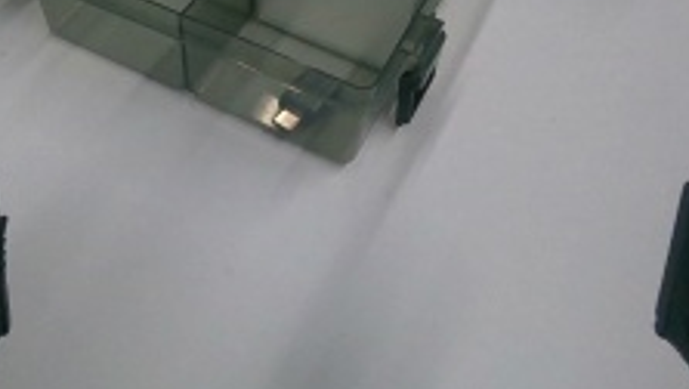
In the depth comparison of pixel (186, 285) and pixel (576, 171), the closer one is pixel (186, 285).
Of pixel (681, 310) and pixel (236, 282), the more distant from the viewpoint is pixel (236, 282).
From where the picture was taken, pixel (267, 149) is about 0.232 m away.
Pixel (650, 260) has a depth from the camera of 0.232 m.
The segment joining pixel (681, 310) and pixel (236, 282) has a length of 0.137 m.
